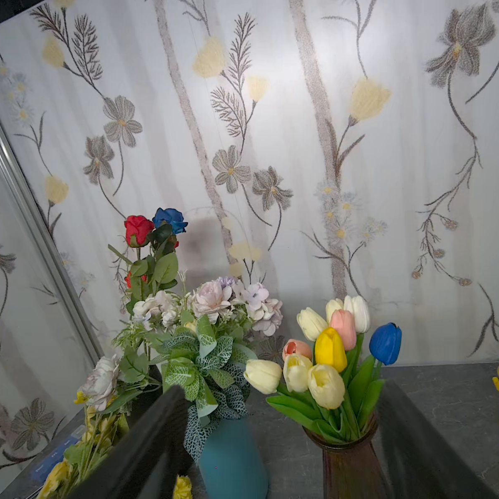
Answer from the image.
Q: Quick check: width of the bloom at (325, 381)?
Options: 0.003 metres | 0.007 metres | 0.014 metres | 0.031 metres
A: 0.031 metres
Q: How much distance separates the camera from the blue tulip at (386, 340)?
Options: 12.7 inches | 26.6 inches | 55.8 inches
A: 12.7 inches
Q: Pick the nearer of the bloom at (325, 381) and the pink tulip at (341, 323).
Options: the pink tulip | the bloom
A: the bloom
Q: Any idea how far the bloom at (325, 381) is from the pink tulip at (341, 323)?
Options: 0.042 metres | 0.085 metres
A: 0.085 metres
